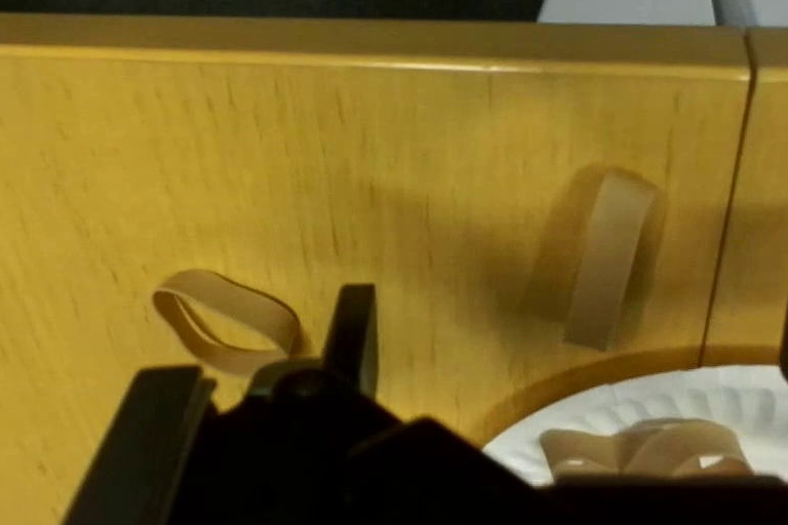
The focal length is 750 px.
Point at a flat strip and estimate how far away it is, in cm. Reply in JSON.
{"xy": [612, 263], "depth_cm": 20.2}
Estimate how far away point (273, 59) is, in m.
0.203
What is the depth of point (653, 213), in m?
0.199
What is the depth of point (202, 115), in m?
0.218
